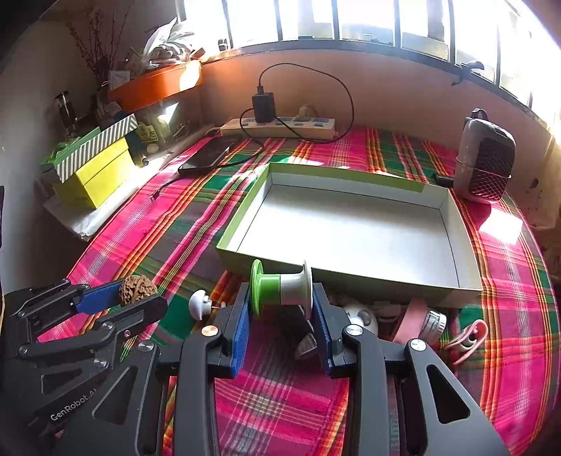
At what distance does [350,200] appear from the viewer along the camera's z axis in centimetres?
25.3

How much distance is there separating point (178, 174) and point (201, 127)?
0.955ft

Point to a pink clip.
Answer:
(468,338)

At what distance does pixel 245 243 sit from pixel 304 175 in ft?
0.381

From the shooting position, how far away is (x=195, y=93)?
477mm

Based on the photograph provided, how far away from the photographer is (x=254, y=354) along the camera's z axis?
0.485 ft

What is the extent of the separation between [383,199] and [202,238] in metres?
0.227

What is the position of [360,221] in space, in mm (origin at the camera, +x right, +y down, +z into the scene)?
(91, -15, 229)

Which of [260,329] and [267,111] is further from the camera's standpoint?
[267,111]

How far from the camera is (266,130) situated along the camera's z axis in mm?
416

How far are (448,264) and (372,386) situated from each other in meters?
0.200

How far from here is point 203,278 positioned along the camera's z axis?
20.0 centimetres

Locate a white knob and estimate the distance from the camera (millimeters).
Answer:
(200,304), 156 millimeters

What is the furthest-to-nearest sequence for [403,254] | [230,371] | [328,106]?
[328,106] → [403,254] → [230,371]

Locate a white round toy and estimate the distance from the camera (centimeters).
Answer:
[360, 316], 14.0 centimeters

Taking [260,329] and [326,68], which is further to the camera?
[326,68]

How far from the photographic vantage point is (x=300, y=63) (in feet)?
1.280

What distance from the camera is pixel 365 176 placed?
0.239 meters

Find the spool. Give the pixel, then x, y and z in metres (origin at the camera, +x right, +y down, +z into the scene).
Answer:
(281, 290), at (0.001, 0.027, 0.105)

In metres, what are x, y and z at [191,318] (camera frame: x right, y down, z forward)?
(-0.078, 0.074, 0.172)

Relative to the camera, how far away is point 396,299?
153mm
